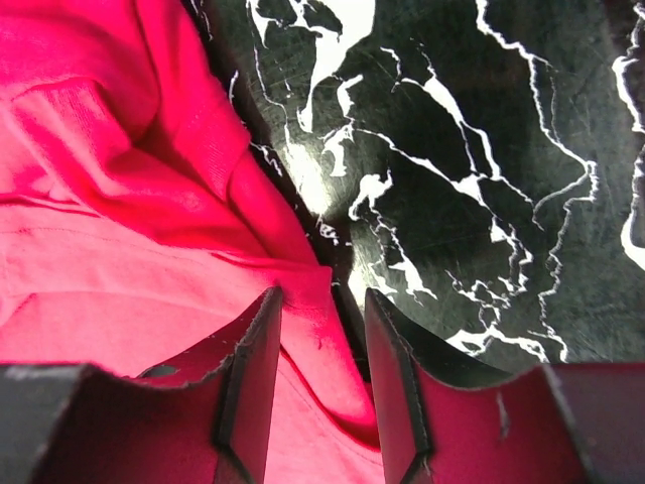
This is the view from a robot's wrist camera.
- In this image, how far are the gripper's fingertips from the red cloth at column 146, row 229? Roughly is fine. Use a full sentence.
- The Euclidean distance from the gripper fingertips to the red cloth is 0.07 metres.
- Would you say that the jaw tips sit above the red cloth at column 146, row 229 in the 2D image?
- No.
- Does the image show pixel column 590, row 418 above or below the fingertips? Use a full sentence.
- Pixel column 590, row 418 appears below the fingertips in the image.
